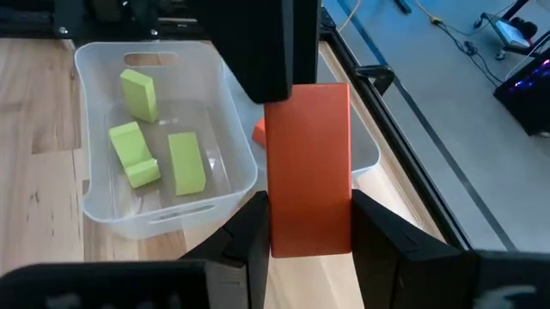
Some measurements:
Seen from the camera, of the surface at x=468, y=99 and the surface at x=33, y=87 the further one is the surface at x=468, y=99.
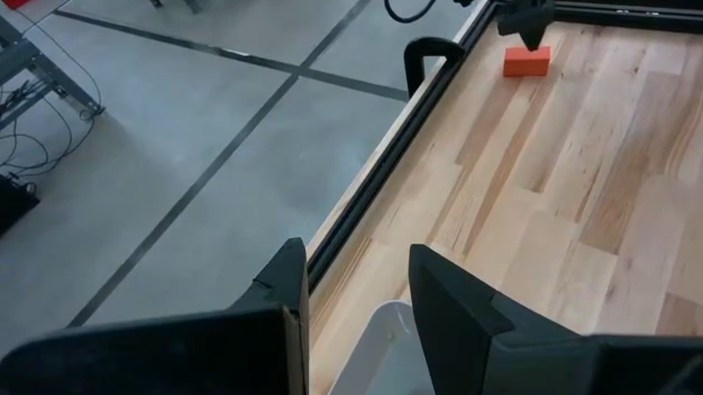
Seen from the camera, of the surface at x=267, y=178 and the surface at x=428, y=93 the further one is the surface at x=267, y=178.
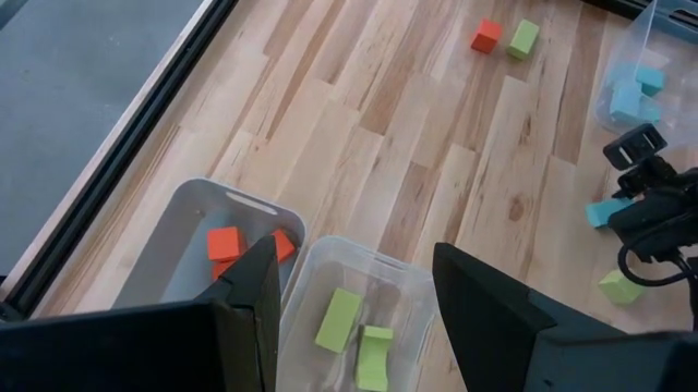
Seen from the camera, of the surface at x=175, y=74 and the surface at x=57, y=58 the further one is the surface at x=57, y=58.
